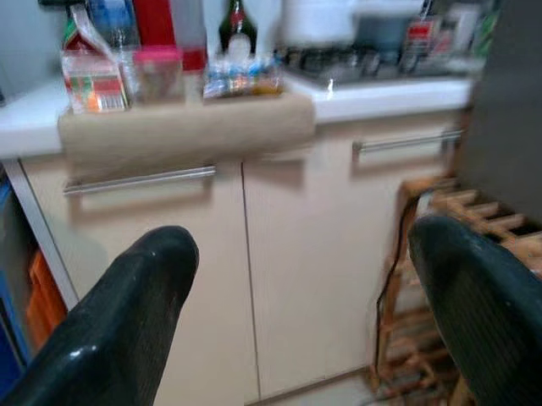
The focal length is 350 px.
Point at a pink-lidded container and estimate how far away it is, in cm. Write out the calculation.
Position in the image: (157, 63)
Edge pixels: (137, 75), (182, 73)
Size in pixels = √((182 - 137)² + (75 - 73)²) = 45 px
Real size ≈ 5.8 cm
Distance from the camera = focal length · real size / size in pixels = 350 · 5.8 / 45 = 45.1 cm
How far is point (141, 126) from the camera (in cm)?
43.9
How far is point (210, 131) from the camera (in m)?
0.470
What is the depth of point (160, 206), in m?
0.525
